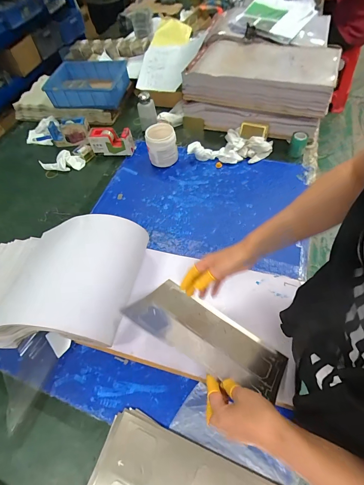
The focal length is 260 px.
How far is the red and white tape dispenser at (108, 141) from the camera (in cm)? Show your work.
Edges: (88, 141), (134, 142)
True span ≈ 16.1 cm
Span in the image = √((134 − 88)² + (142 − 141)²) = 46 px
Depth = focal length × true span ÷ span in the image = 260 × 16.1 ÷ 46 = 91.0 cm
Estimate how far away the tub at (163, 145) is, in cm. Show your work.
Edges: (161, 122), (161, 168)
True span ≈ 15.0 cm
Span in the image = 168 − 122 = 46 px
Depth = focal length × true span ÷ span in the image = 260 × 15.0 ÷ 46 = 84.8 cm
